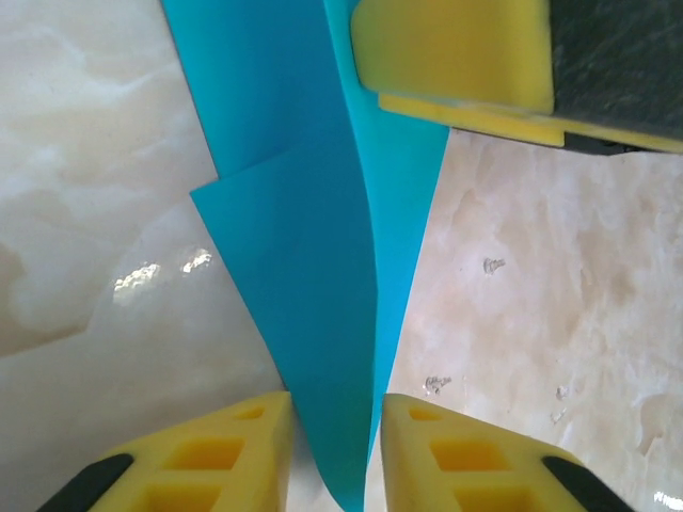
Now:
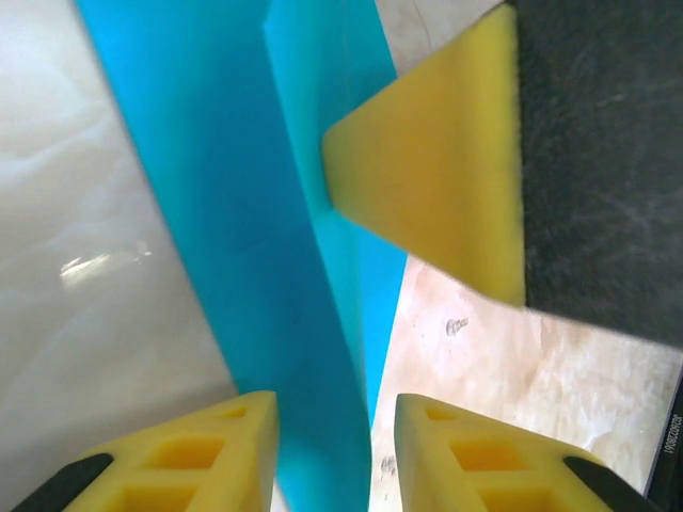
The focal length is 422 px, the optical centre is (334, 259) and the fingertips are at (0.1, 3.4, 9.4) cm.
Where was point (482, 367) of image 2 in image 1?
[521, 307]
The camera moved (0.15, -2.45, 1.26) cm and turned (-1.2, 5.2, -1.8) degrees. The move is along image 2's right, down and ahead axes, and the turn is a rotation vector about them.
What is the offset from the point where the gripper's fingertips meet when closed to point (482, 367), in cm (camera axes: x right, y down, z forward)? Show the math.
Same point in image 1: (521, 307)
Lens distortion: small
Corrected for the turn = (521, 307) rotated by (1.2, -5.2, 1.8) degrees = (475, 302)
Parallax in y = 302 - 367 = -65 px
Pixels from centre = 302 - 259 = 43 px
Depth = (focal length * move down - pixels from centre * move ahead) / parallax = (422 * (-2.45) - 43 * 1.26) / (-65) = (-1033.9 - 54.18) / (-65) = -1088.08 / (-65) = 16.7 cm
Right of the camera = (x - centre x) * depth / focal length = (482 - 334) * 16.7 / 422 = 5.9 cm
Down from the camera = (y - centre y) * depth / focal length = (367 - 259) * 16.7 / 422 = 4.3 cm
Offset = (right, down, depth) - fingertips = (5.9, 4.3, 16.7) - (0.1, 3.4, 9.4) = (5.8, 0.9, 7.3) cm
Between the fingers? no
